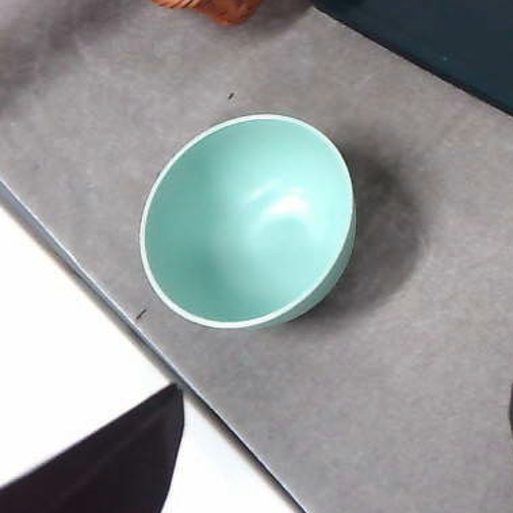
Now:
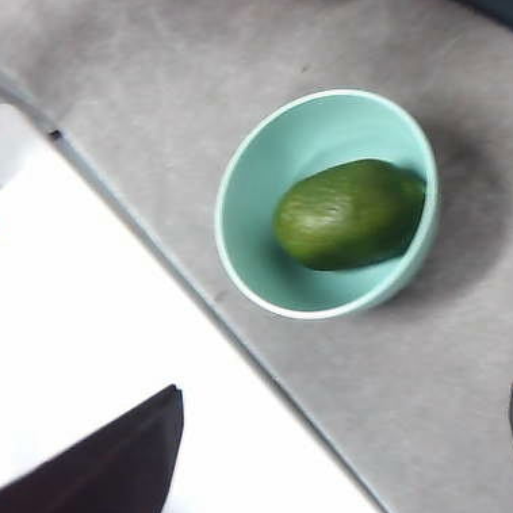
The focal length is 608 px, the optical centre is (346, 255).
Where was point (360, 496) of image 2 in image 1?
[282, 502]
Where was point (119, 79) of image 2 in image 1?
[40, 101]
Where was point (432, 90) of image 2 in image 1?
[350, 119]
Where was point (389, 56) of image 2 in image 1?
[310, 87]
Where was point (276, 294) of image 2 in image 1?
[201, 306]
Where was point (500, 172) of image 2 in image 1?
[412, 193]
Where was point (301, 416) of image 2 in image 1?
[223, 428]
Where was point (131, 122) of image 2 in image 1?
[52, 143]
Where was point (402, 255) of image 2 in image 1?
[323, 266]
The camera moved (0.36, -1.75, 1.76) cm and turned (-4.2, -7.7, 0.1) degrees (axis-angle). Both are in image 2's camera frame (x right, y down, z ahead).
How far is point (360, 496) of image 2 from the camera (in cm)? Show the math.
Match in image 1: (282, 502)
Lens distortion: small
With the camera's turn undone = (282, 502) rotated by (4.2, 7.7, -0.1) degrees = (365, 450)
Parallax in y = 450 - 496 = -46 px
Pixels from centre = 450 - 255 = 195 px
Depth = (focal length * move down - pixels from centre * move ahead) / parallax = (608 * (-1.75) - 195 * 1.76) / (-46) = (-1064 - 343.2) / (-46) = -1407.2 / (-46) = 30.6 cm
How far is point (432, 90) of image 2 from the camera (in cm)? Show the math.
Match in image 1: (350, 119)
Lens distortion: small
With the camera's turn undone = (350, 119) rotated by (4.2, 7.7, -0.1) degrees = (433, 70)
Parallax in y = 70 - 90 = -20 px
Pixels from centre = 70 - 255 = -185 px
Depth = (focal length * move down - pixels from centre * move ahead) / parallax = (608 * (-1.75) - (-185) * 1.76) / (-20) = (-1064 - (-325.6)) / (-20) = -738.4 / (-20) = 36.9 cm
